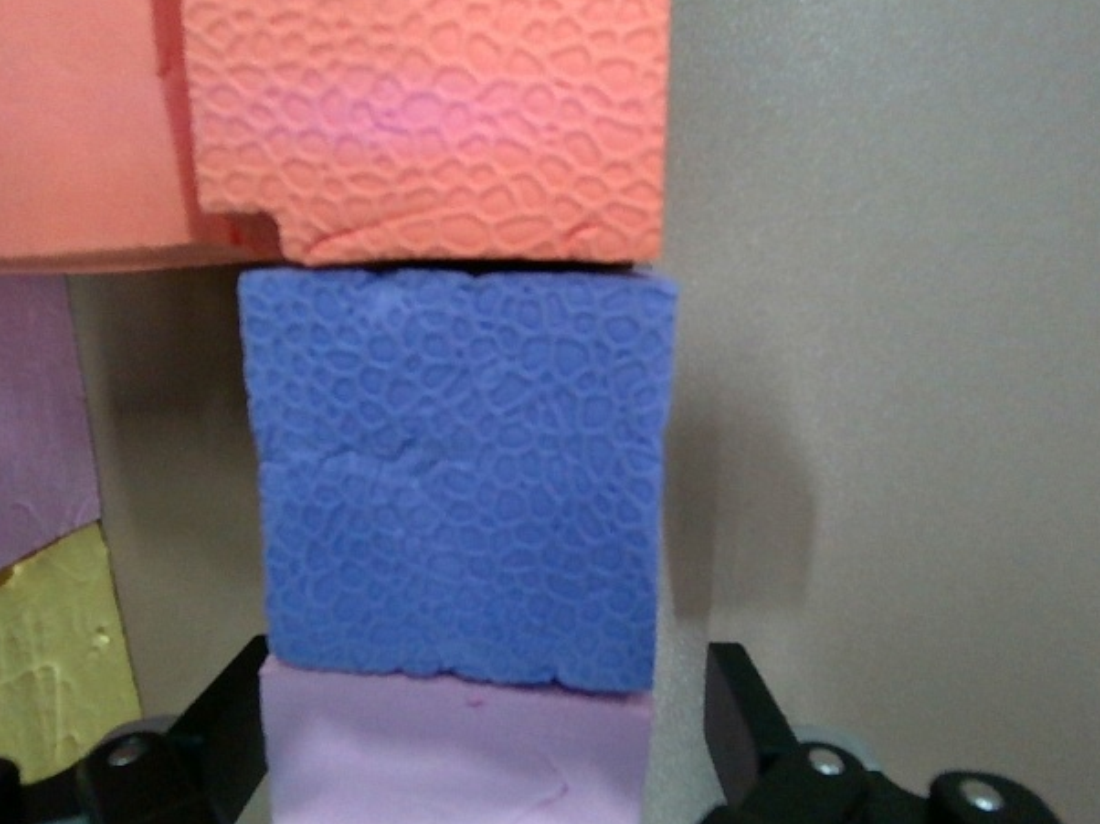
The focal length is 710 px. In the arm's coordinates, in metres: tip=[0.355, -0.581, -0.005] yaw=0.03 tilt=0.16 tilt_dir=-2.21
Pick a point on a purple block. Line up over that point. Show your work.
Purple block: pixel (461, 755)
Spot straight below the gripper: (502, 671)
Offset right in the image ≈ 0.005 m (measured parallel to the ground, though from here the point appears left of the landing spot)
Offset up in the image ≈ 0.025 m (measured parallel to the ground, though from here the point appears below the landing spot)
Image right, in the arm's axes = (cos(yaw), sin(yaw)) = (cos(0.03), sin(0.03)) = (1.000, 0.030)
Image up, in the arm's axes = (-sin(yaw), cos(yaw)) = (-0.030, 1.000)
Move = offset right × image right + offset up × image up = 0.005 × (1.000, 0.030) + 0.025 × (-0.030, 1.000) = (0.004, 0.025) m
New position = tip + move = (0.355, -0.581) + (0.004, 0.025) = (0.359, -0.556) m
Length of the move = √(0.004² + 0.025²) = 0.025 m
Lined up already (within 0.02 m)? 0.025 ≥ 0.02, so no
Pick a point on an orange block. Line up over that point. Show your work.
Orange block: pixel (435, 108)
Spot straight below the gripper: (502, 671)
Offset right in the image ≈ 0.005 m (measured parallel to the ground, though from here the point appears left of the landing spot)
Offset up in the image ≈ 0.113 m
Image right, in the arm's axes = (cos(yaw), sin(yaw)) = (cos(0.03), sin(0.03)) = (1.000, 0.030)
Image up, in the arm's axes = (-sin(yaw), cos(yaw)) = (-0.030, 1.000)
Move = offset right × image right + offset up × image up = 0.005 × (1.000, 0.030) + 0.113 × (-0.030, 1.000) = (0.002, 0.113) m
New position = tip + move = (0.355, -0.581) + (0.002, 0.113) = (0.357, -0.468) m
Length of the move = √(0.002² + 0.113²) = 0.113 m
Lined up already (within 0.02 m)? 0.113 ≥ 0.02, so no
